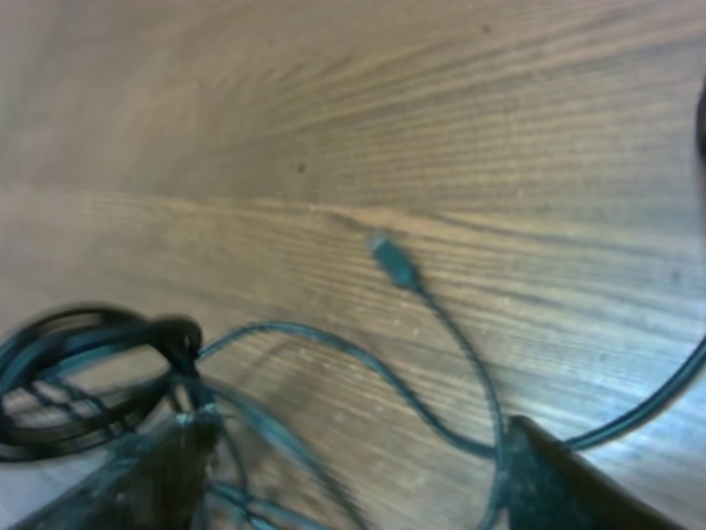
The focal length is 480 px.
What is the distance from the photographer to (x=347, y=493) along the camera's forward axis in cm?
23.7

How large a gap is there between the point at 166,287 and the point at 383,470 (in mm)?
231

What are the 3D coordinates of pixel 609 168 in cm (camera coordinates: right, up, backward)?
(12.0, 4.5, -22.0)

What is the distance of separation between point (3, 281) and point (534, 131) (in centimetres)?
59.5

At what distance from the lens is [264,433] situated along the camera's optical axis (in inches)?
10.91

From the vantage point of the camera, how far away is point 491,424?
0.692ft

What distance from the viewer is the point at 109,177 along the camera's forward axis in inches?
19.59

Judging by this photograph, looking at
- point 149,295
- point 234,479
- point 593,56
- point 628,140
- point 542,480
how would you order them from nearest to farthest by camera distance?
1. point 542,480
2. point 628,140
3. point 593,56
4. point 234,479
5. point 149,295

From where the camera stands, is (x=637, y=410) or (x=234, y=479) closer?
(x=637, y=410)

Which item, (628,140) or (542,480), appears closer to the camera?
(542,480)

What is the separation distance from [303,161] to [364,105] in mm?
57

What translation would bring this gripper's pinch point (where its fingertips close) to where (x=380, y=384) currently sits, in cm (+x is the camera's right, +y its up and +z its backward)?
(1.3, -2.8, -15.2)

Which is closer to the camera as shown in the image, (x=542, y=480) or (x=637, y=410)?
(x=542, y=480)

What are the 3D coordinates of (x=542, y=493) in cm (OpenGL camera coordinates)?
(2.9, -3.6, -7.4)

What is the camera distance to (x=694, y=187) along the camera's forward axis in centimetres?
19.8

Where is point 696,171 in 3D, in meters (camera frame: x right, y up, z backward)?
(0.147, 0.040, -0.200)

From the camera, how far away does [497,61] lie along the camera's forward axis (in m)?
0.276

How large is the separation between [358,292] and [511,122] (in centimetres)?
12.6

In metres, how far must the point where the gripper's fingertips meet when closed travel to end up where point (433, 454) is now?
0.141

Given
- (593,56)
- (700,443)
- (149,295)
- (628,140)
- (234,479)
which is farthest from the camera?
(149,295)

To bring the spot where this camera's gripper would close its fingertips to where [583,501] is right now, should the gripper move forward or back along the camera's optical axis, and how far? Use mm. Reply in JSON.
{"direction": "back", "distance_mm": 33}

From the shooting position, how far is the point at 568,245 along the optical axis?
219 millimetres

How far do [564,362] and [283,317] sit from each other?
166mm

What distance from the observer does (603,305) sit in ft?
0.664

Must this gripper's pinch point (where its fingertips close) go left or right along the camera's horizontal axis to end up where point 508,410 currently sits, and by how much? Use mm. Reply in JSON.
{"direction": "right", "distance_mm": 67}

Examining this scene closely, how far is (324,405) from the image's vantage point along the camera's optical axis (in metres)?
0.262

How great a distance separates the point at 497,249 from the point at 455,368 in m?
0.062
